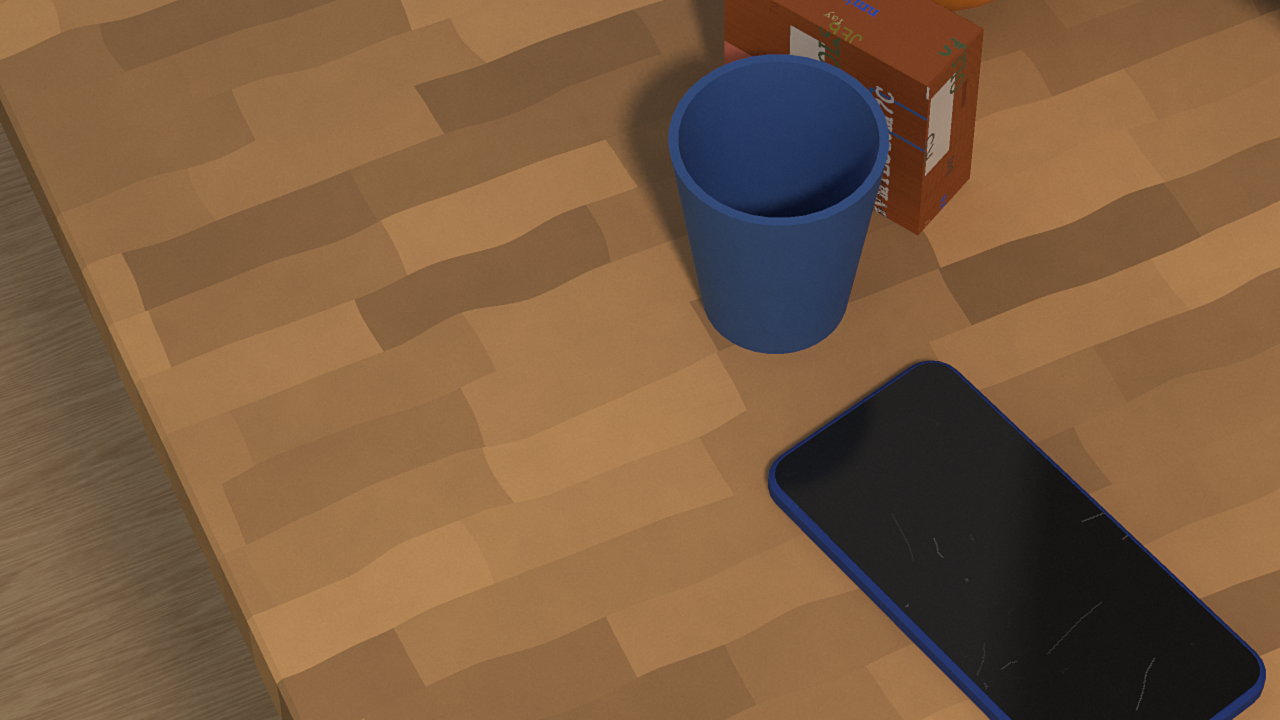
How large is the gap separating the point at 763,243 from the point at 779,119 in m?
0.06

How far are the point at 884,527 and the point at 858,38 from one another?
153mm

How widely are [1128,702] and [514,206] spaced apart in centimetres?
26.8

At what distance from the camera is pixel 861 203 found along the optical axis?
1.08 m

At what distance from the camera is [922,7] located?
3.688 ft

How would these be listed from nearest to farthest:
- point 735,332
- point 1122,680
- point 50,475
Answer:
point 1122,680 → point 735,332 → point 50,475

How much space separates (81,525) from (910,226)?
1.14 m

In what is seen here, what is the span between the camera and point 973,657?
3.494ft

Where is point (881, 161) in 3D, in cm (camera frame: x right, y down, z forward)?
(7.3, -6.0, 108.4)

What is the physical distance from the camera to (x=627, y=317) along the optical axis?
1150mm

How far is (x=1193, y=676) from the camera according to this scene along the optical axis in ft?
3.48

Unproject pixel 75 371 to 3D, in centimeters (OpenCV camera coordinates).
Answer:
(-35.8, 0.7, 227.8)

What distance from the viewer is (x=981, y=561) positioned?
3.558 feet

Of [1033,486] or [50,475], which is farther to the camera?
[50,475]

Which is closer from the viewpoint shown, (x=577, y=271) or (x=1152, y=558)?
(x=1152, y=558)

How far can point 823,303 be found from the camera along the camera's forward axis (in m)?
1.12

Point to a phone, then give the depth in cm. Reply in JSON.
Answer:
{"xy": [1006, 563], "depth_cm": 108.4}

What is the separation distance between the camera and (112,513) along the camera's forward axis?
221.4cm
